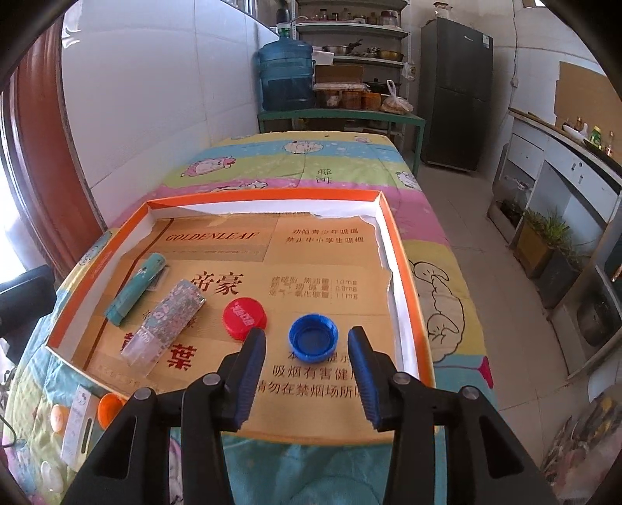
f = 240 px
In the depth comparison of the spot at x=229, y=143 and the spot at x=160, y=309, the closer one is the spot at x=160, y=309.
As far as I can tell, the blue cap at x=313, y=337 is 15.1 cm from the camera.
The distance from the camera to the spot at x=154, y=327 is 13.7 cm.
The photo places the spot at x=461, y=112 at a depth of 138.1 cm.
The spot at x=121, y=359 and the spot at x=493, y=336 differ in depth, and the closer of them is the spot at x=121, y=359.
